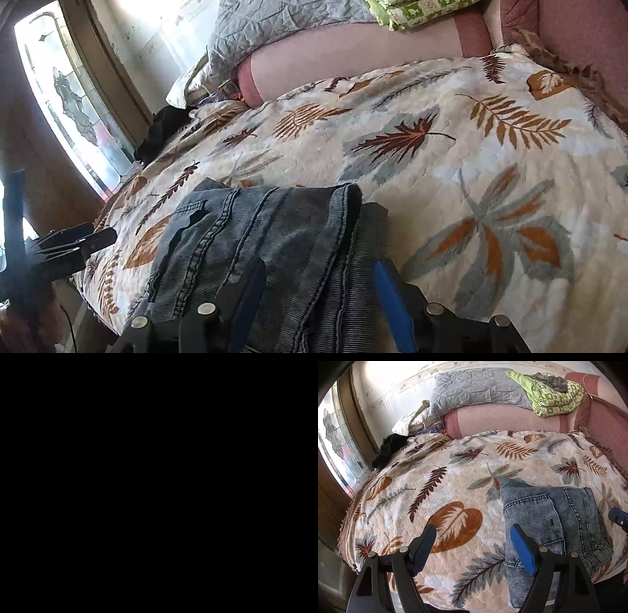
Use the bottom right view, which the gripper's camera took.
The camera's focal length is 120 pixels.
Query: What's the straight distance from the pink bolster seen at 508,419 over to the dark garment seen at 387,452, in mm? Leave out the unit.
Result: 737
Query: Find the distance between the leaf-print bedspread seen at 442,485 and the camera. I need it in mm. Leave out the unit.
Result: 341
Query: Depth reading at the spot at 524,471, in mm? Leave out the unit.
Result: 320
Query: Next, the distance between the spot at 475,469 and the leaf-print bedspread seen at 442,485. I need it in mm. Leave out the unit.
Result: 112
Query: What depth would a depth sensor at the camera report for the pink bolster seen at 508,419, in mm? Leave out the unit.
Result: 534
